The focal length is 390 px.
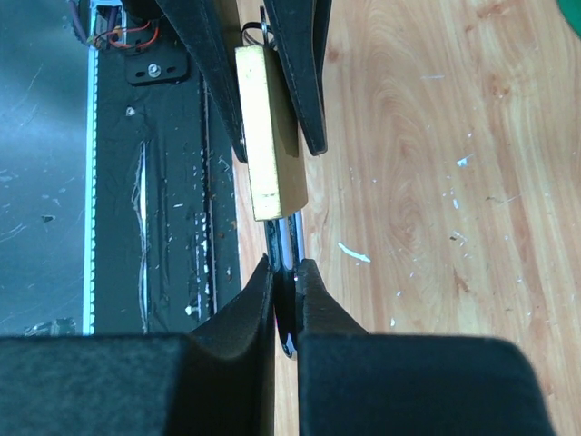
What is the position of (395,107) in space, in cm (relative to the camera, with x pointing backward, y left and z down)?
(-38.6, -10.6, -11.0)

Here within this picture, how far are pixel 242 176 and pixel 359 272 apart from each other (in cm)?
15.0

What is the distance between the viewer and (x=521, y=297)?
336 millimetres

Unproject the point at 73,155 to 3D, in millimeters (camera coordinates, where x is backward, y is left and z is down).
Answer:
(-426, 231, -67)

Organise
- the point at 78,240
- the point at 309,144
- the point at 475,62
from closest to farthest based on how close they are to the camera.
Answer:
the point at 309,144 → the point at 475,62 → the point at 78,240

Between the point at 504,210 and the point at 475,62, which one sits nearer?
the point at 504,210

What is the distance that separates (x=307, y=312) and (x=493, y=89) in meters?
0.376

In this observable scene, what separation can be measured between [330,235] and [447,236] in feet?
0.354

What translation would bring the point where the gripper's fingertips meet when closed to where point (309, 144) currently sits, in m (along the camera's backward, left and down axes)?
(0.015, -0.005, -0.044)

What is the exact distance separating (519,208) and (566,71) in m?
0.148

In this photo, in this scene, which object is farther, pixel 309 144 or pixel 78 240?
pixel 78 240

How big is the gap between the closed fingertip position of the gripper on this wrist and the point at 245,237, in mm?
240

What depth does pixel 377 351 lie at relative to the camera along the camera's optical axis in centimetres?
3.3

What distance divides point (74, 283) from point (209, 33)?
1.208 feet

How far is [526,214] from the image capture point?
0.348m

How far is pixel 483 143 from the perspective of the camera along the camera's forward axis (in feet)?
1.199

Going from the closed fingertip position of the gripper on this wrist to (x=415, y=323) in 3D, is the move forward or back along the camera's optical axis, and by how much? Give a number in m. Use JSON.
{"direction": "forward", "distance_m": 0.196}

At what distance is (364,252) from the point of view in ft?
1.195

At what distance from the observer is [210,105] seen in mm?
421

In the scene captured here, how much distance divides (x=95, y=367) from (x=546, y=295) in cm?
39.0

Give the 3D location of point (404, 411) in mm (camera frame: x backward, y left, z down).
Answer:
(-30, -9, 15)

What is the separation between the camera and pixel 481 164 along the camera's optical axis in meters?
0.362

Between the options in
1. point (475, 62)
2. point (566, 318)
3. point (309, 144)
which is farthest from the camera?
point (475, 62)

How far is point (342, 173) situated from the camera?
381 mm

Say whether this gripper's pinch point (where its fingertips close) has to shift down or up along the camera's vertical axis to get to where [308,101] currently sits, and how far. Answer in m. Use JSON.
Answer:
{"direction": "up", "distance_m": 0.055}

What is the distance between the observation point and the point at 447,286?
347 millimetres

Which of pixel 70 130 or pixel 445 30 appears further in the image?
pixel 70 130
